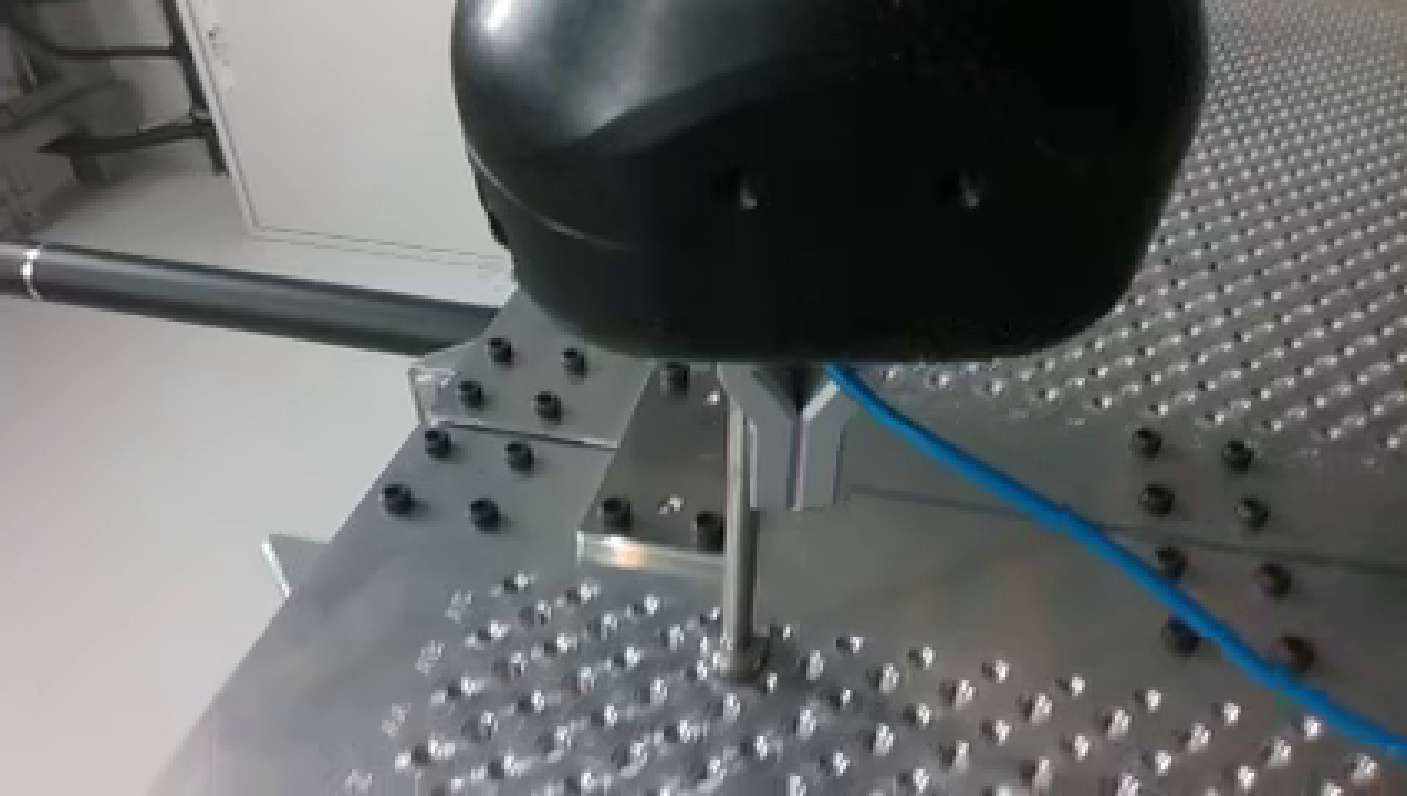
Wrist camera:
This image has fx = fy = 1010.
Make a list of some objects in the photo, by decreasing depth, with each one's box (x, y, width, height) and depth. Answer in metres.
- black tube: [0, 242, 494, 113]; 0.491 m
- black screw: [660, 362, 30, 33]; 0.376 m
- black screw: [534, 391, 27, 30]; 0.372 m
- black screw: [1132, 428, 33, 30]; 0.355 m
- black screw: [1221, 441, 33, 30]; 0.350 m
- black screw: [421, 428, 30, 30]; 0.349 m
- black screw: [504, 441, 30, 30]; 0.345 m
- black screw: [1138, 484, 37, 33]; 0.332 m
- black screw: [1234, 498, 37, 33]; 0.328 m
- black screw: [382, 484, 33, 33]; 0.326 m
- black screw: [468, 498, 33, 33]; 0.325 m
- black screw: [694, 511, 29, 43]; 0.317 m
- black screw: [597, 494, 33, 37]; 0.317 m
- black screw: [1155, 547, 33, 37]; 0.309 m
- black screw: [1254, 564, 40, 36]; 0.304 m
- black screw: [1161, 617, 40, 40]; 0.288 m
- black screw: [1271, 633, 46, 40]; 0.284 m

